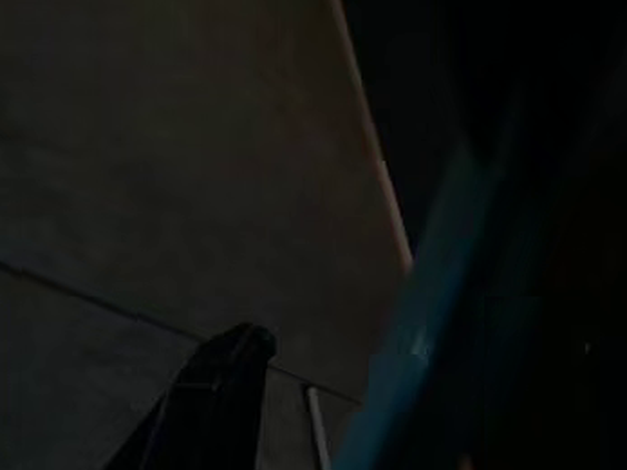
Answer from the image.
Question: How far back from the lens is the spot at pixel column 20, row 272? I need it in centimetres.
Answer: about 30.1 cm

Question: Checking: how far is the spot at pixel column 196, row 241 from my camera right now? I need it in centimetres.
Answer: about 42.1 cm

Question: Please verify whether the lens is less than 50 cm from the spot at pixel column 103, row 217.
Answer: yes

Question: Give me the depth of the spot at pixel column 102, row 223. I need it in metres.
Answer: about 0.359 m

